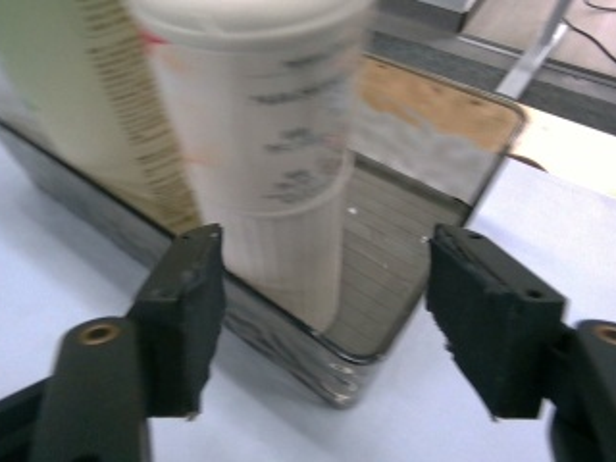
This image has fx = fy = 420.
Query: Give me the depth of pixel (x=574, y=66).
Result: About 1.393 m.
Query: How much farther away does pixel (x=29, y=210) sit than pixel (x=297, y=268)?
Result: 0.117 m behind.
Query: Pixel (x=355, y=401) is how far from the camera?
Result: The depth is 0.189 m.
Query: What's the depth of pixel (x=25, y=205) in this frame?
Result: I'd say 0.267 m.
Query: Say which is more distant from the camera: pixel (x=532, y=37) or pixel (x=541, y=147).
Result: I think pixel (x=532, y=37).
